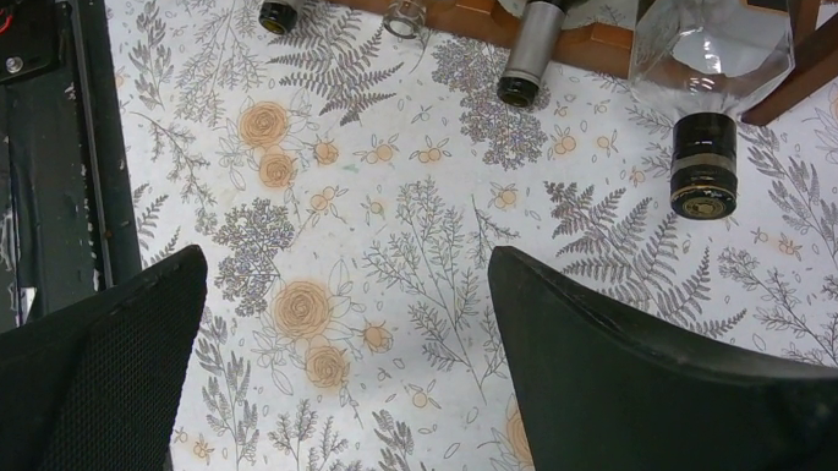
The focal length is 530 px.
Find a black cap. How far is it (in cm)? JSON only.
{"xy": [705, 131], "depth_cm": 27.3}
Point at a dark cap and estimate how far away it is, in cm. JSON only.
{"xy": [518, 89], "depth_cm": 36.0}
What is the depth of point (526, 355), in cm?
12.2
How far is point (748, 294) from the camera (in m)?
0.334
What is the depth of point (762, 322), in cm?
32.8
